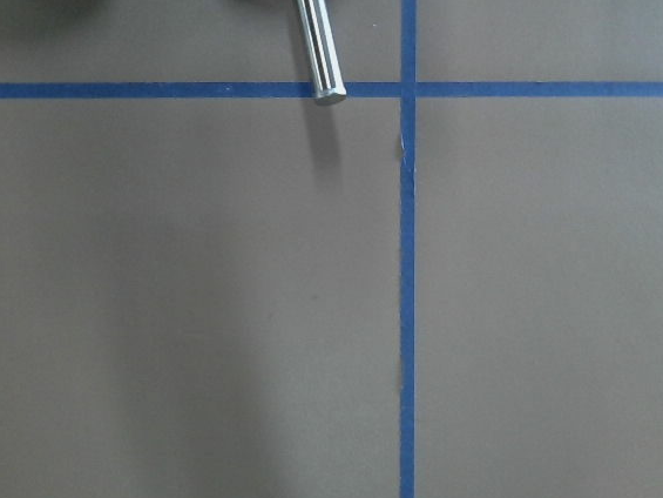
In the actual world, the spot at (113, 476) is how far from the spot at (143, 22)? In mm, please. No need to be exact. -> 300 mm
The spot at (662, 58) and the spot at (419, 311): distance? In mm, please. No need to be exact. -> 237 mm
Distance of the spot at (143, 22) from the lens? In mm, please. No need to be exact. -> 347 mm
depth from camera for the spot at (113, 476)
In mm, please. No need to be exact. -> 370 mm
Compute the depth of the spot at (597, 273) in camera coordinates. In mm, please. No need to be exact. -> 371 mm
I'd like the distance from the camera to the spot at (94, 132). In mm, please. No need to be exact. -> 351 mm
